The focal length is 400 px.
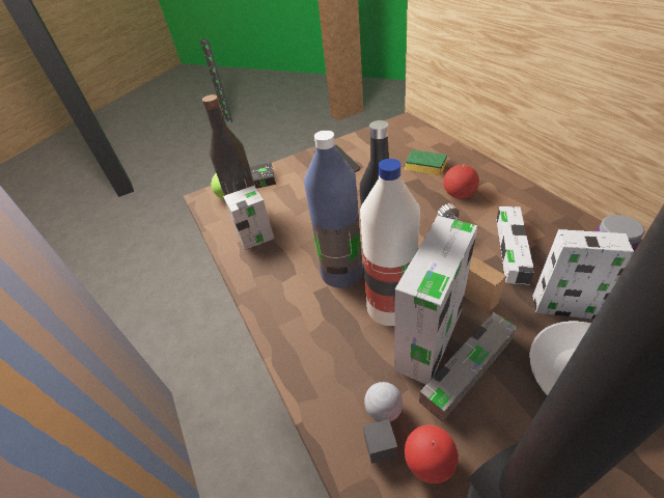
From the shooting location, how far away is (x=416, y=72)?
1184 millimetres

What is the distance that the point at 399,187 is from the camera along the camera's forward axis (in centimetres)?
54.3

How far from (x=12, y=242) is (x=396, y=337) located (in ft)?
2.606

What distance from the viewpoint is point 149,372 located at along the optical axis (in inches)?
54.16

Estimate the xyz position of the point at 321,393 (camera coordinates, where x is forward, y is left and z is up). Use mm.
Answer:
(639, 18, -233)

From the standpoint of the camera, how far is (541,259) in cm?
79.1

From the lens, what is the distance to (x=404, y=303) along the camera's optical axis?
519 millimetres

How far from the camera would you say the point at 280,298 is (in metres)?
0.791

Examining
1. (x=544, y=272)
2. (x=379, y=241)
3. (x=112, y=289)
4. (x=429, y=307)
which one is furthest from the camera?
(x=112, y=289)

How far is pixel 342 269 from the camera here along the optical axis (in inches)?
29.77

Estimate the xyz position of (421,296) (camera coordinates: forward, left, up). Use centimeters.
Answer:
(49.6, -11.2, -5.9)

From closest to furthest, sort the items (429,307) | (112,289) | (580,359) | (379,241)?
(580,359) → (429,307) → (379,241) → (112,289)

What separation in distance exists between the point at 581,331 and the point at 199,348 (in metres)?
1.455

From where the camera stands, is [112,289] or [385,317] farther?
[112,289]

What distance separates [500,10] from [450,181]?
37.5 centimetres

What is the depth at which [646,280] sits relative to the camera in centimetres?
18.2

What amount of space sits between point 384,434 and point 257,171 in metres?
0.768

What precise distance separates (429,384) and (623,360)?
16.18 inches

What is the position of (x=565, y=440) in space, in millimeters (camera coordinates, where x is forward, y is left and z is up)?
(276, -163, -133)

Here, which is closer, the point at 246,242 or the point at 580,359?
the point at 580,359

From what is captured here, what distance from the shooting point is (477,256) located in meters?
0.815

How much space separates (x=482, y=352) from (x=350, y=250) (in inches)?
11.03
